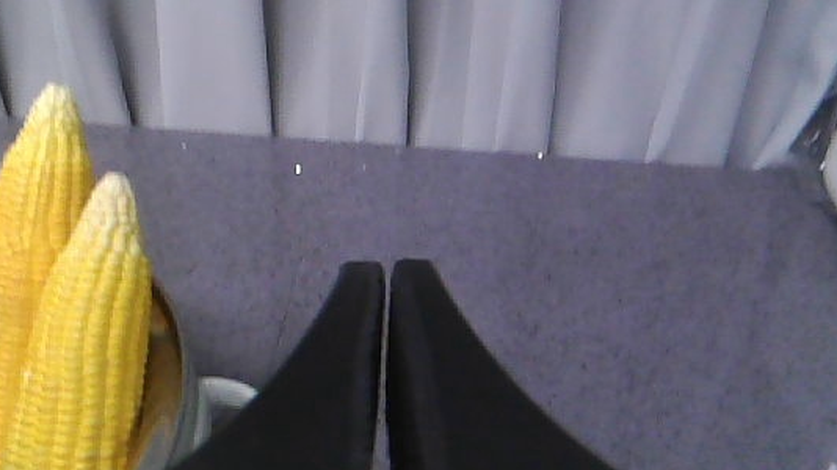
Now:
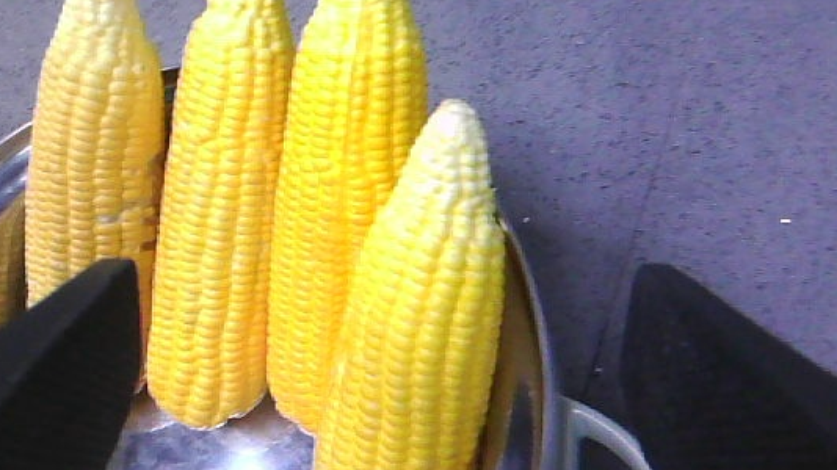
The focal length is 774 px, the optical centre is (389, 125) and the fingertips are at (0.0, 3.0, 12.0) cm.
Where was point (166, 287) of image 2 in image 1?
out of view
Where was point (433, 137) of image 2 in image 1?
[99, 192]
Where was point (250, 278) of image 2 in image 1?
out of view
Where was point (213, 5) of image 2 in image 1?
out of view
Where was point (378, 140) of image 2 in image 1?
[59, 219]
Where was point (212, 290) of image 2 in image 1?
out of view
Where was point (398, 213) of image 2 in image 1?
[74, 243]
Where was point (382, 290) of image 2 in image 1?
[62, 295]
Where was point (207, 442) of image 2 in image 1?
out of view
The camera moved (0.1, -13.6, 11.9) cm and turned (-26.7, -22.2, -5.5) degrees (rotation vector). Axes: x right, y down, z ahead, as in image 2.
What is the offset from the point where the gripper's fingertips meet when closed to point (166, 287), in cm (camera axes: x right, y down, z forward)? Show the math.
In image 1: out of view, so can't triangulate
Depth by eye ~ 27.2 cm
Right of the camera = (x - centre x) * depth / focal length = (166 - 389) * 27.2 / 774 = -7.8 cm
Down from the camera = (y - centre y) * depth / focal length = (287 - 125) * 27.2 / 774 = 5.7 cm
From the fingertips = (right, down, depth) - fingertips = (-7.8, 5.7, 27.2) - (0.0, 3.0, 12.0) = (-7.8, 2.7, 15.2) cm
Between the fingers? no
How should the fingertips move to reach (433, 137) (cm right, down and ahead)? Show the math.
In image 1: (99, 192)
Lens distortion: small
Corrected for the turn = (99, 192) rotated by (26.7, 22.2, 5.5) degrees = (420, -195)
Shift in y = -195 - 137 = -332 px
Pixels from centre = -195 - 125 = -320 px
Depth = (focal length * move down - pixels from centre * move ahead) / shift = (774 * (-13.6) - (-320) * 11.9) / (-332) = (-10526.4 - (-3808)) / (-332) = -6718.4 / (-332) = 20.2 cm
Right of the camera = (x - centre x) * depth / focal length = (433 - 389) * 20.2 / 774 = 1.1 cm
Down from the camera = (y - centre y) * depth / focal length = (137 - 125) * 20.2 / 774 = 0.3 cm
From the fingertips = (right, down, depth) - fingertips = (1.1, 0.3, 20.2) - (0.0, 3.0, 12.0) = (1.1, -2.7, 8.2) cm
Between the fingers? no
